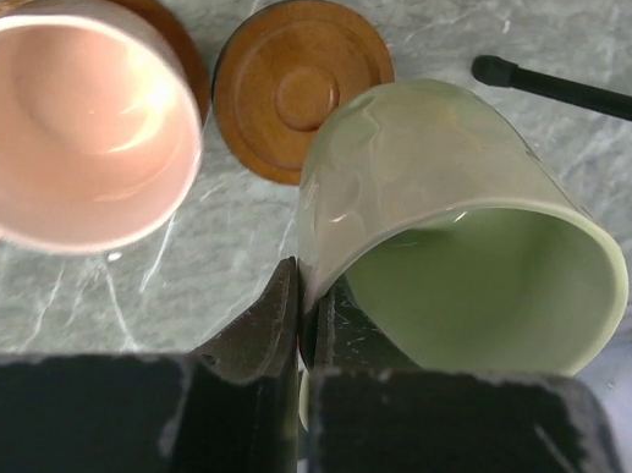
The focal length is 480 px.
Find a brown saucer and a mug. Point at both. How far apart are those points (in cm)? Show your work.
Brown saucer: pixel (302, 58), depth ≈ 26.9 cm
Mug: pixel (73, 114), depth ≈ 23.8 cm
Gap across the image ≈ 11.8 cm
Depth gap = 26.9 − 23.8 = 3.1 cm
Straight-line distance = √(gap across the image² + depth gap²) = √(11.8² + 3.1²) = 12.2 cm
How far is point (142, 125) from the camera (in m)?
0.25
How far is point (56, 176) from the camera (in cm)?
21.3
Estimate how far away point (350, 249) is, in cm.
11.2
